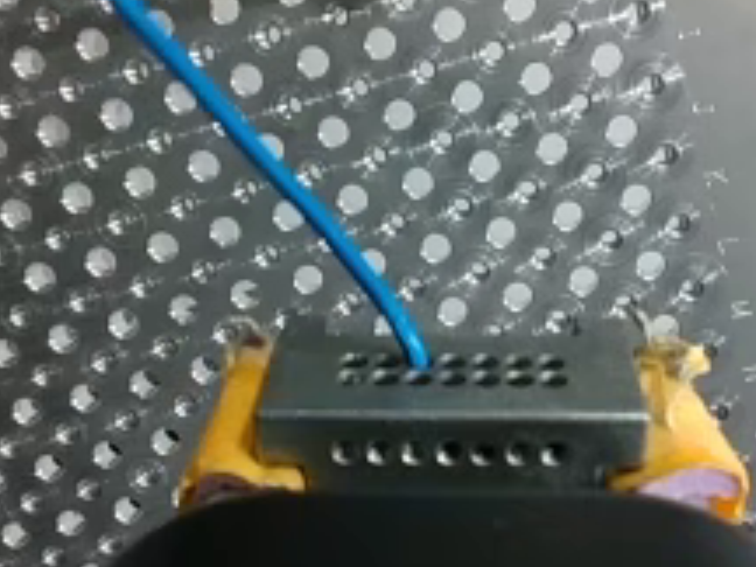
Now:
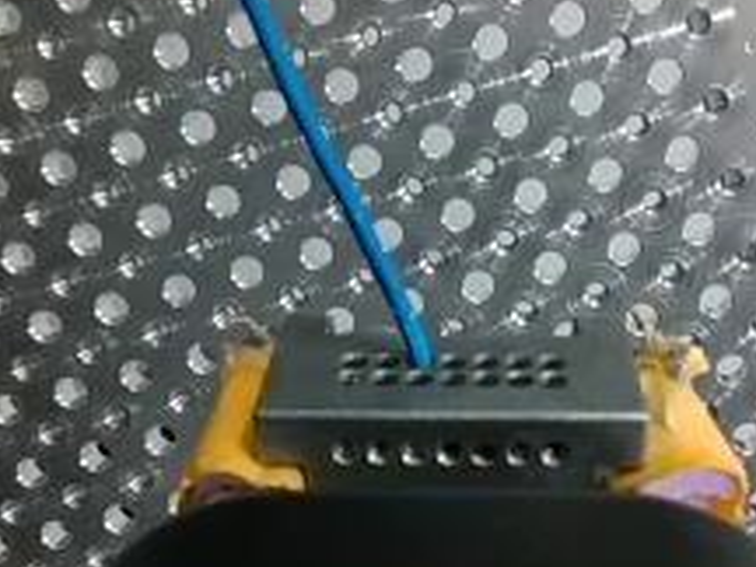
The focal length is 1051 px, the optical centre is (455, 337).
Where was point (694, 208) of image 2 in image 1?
[646, 247]
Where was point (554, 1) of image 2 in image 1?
[524, 63]
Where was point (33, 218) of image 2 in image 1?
[54, 243]
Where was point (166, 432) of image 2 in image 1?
[171, 434]
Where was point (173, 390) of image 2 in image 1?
[178, 397]
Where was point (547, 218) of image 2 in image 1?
[515, 253]
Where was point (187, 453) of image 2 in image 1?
[189, 453]
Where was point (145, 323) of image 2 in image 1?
[153, 338]
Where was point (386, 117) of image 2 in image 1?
[373, 160]
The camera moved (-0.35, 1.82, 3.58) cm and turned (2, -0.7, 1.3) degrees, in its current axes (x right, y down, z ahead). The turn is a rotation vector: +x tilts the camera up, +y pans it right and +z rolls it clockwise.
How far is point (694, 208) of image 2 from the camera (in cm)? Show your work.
Same point in image 1: (646, 247)
Lens distortion: small
With the camera's turn undone = (646, 247) rotated by (-2, 0.7, -1.3) degrees = (657, 279)
Disparity in y = 279 - 208 = 71 px
Pixels from centre = 279 - 337 = -58 px
Depth = (focal length * move down - pixels from centre * move ahead) / disparity = (1051 * 1.82 - (-58) * 3.58) / 71 = (1912.82 - (-207.64)) / 71 = 2120.46 / 71 = 29.9 cm
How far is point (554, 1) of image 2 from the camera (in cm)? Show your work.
Same point in image 1: (524, 63)
Lens distortion: small
With the camera's turn undone = (524, 63) rotated by (-2, 0.7, -1.3) degrees = (530, 100)
Disparity in y = 100 - 1 = 99 px
Pixels from centre = 100 - 337 = -237 px
Depth = (focal length * move down - pixels from centre * move ahead) / disparity = (1051 * 1.82 - (-237) * 3.58) / 99 = (1912.82 - (-848.46)) / 99 = 2761.28 / 99 = 27.9 cm
